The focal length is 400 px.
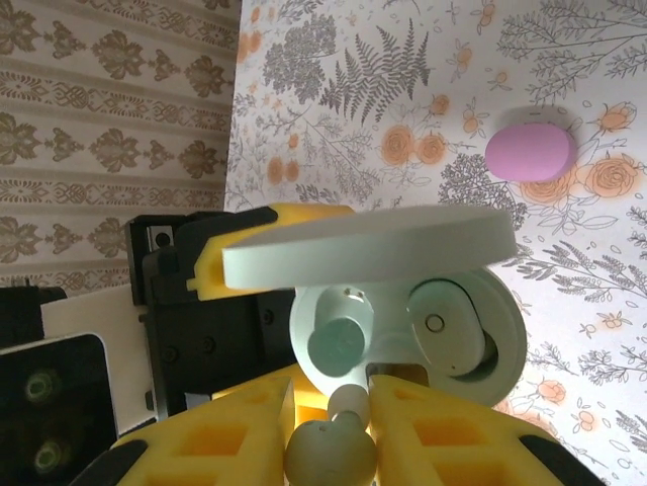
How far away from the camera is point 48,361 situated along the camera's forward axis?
107 millimetres

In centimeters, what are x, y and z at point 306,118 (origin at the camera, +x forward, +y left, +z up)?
(50.3, 2.5, 15.8)

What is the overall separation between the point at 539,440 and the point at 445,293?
3.3 cm

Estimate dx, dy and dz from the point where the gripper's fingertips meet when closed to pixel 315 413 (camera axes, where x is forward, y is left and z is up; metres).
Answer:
(0.025, 0.004, -0.016)

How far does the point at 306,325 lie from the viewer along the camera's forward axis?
107 millimetres

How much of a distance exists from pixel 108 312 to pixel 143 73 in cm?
59.5

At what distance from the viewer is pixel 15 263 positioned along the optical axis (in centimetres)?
57.2

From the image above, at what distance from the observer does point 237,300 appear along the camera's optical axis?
0.533 feet

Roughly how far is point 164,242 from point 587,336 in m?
0.285

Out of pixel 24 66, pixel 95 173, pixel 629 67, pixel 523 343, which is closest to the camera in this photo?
pixel 523 343

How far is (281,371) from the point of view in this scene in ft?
0.461

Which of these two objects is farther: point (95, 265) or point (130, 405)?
point (95, 265)

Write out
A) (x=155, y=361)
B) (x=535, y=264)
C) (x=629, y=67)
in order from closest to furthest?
(x=155, y=361) < (x=629, y=67) < (x=535, y=264)

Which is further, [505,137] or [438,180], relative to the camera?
[438,180]

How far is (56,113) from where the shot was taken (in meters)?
0.558

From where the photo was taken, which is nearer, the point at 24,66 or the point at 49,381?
the point at 49,381

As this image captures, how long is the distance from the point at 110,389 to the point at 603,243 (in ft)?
0.983

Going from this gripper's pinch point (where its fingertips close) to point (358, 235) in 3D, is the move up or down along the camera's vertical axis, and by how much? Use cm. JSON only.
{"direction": "up", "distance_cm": 3.7}

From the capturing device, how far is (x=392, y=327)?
0.314ft

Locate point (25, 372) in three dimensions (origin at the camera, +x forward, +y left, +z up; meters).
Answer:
(0.102, 0.078, -0.034)

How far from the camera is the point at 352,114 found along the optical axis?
44.4 centimetres

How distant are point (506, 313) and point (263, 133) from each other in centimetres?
54.2

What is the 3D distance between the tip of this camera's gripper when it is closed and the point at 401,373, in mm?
18

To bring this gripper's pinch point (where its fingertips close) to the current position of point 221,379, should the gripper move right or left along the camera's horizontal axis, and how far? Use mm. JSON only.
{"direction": "left", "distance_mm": 41}

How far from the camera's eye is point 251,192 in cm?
61.1

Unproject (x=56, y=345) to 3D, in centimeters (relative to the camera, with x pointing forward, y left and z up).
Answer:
(11.0, 7.6, -2.9)

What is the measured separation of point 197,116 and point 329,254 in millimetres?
701
